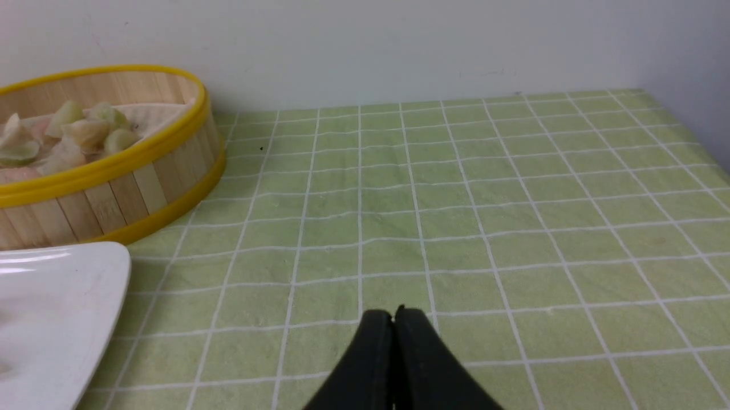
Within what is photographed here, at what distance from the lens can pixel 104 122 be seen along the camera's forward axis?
0.49m

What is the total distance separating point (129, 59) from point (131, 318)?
35.5 cm

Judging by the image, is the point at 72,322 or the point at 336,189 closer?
the point at 72,322

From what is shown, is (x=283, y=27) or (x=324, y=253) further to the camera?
(x=283, y=27)

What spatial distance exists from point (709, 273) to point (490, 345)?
0.16m

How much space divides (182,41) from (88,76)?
0.347ft

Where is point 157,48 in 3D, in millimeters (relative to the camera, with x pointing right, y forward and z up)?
(-240, 571, 182)

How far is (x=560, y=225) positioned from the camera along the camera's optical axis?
395 millimetres

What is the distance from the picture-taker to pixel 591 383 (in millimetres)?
279

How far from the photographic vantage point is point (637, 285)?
33.6 cm

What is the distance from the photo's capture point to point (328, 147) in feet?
1.73

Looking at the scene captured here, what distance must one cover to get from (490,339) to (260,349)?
0.14 m

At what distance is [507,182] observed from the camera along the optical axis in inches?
17.72

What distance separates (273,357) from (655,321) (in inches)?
9.03

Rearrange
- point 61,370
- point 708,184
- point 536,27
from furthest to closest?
point 536,27, point 708,184, point 61,370

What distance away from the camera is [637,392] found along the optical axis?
0.894 feet

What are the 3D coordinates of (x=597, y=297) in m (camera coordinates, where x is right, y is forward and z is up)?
(0.141, 0.331, -0.053)

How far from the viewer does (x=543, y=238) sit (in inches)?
15.11

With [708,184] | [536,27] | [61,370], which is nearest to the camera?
[61,370]

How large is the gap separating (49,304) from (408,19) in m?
0.42

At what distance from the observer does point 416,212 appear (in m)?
0.42

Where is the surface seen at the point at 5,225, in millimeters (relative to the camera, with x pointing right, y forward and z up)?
(-266, 373, -8)

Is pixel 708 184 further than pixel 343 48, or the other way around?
pixel 343 48
